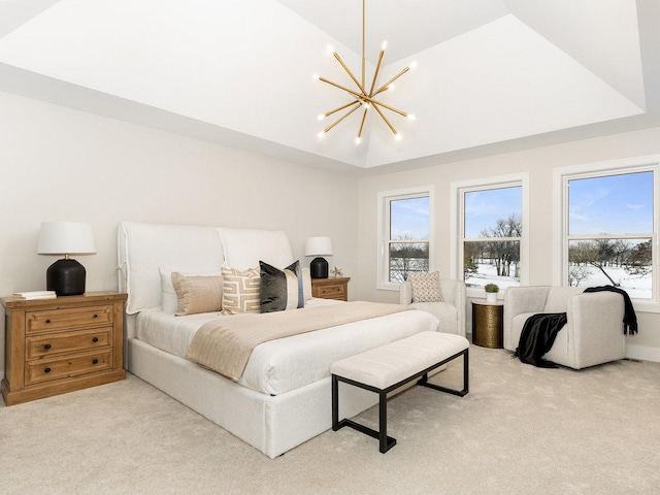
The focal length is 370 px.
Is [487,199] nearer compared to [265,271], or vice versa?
[265,271]

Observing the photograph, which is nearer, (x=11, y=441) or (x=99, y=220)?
(x=11, y=441)

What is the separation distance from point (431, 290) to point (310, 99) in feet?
9.44

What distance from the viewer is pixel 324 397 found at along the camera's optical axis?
231cm

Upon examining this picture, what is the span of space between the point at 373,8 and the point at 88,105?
278cm

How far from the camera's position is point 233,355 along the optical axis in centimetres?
224

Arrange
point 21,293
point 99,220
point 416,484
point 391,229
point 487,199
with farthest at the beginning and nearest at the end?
1. point 391,229
2. point 487,199
3. point 99,220
4. point 21,293
5. point 416,484

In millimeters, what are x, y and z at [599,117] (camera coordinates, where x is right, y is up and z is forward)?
(2704, 1308, 3758)

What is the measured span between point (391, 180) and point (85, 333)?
4636 mm

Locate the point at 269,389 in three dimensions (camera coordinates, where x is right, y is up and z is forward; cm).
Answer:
(-33, -78, 207)

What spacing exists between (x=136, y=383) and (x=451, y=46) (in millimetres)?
4596

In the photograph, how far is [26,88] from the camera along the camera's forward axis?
3.02m

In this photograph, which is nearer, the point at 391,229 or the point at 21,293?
the point at 21,293

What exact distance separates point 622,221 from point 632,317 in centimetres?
111

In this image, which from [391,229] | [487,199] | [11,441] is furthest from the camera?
[391,229]

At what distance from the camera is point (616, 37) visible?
9.53 feet

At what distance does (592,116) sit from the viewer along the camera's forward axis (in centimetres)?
379

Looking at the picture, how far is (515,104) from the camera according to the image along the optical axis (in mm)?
4176

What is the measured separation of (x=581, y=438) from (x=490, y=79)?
355cm

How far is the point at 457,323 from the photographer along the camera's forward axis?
4660mm

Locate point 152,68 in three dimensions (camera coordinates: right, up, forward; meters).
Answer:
(-1.53, 1.54, 3.22)

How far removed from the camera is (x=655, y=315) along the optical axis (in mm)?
3994

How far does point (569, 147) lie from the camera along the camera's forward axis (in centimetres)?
446
